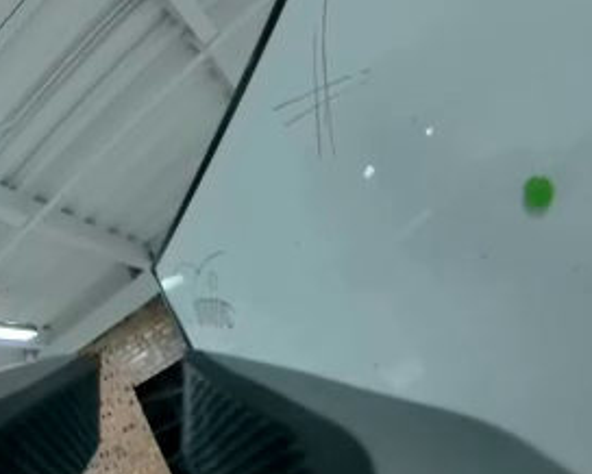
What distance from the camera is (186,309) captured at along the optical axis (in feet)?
2.529

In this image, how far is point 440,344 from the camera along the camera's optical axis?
42.3 centimetres

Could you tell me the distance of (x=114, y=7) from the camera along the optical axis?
3.913ft

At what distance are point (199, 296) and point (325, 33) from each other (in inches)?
22.79

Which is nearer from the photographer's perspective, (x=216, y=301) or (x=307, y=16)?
(x=307, y=16)

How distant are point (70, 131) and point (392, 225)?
188.1cm

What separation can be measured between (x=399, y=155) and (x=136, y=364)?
316.3 cm

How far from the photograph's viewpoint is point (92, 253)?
101.85 inches

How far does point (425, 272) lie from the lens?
42.8 centimetres

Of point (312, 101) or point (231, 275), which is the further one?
point (231, 275)

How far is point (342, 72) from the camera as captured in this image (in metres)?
0.446

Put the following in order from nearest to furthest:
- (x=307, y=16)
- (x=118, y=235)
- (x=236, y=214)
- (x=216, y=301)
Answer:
(x=307, y=16), (x=236, y=214), (x=216, y=301), (x=118, y=235)

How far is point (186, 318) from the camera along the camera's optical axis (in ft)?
2.545

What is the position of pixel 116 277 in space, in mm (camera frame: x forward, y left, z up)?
(3127, 1825, -481)

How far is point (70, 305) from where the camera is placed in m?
3.034

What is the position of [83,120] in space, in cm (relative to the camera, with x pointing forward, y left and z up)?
(155.5, 119.0, 67.9)

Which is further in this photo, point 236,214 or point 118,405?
point 118,405

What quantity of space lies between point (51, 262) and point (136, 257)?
2.642 ft

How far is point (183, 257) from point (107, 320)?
2.971 meters

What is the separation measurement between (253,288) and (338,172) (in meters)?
0.262

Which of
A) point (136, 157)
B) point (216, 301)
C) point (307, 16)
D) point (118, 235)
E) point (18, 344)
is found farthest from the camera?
point (18, 344)

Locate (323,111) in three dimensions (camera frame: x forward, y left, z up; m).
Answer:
(0.477, -0.046, 0.176)

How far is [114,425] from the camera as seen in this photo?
105.97 inches
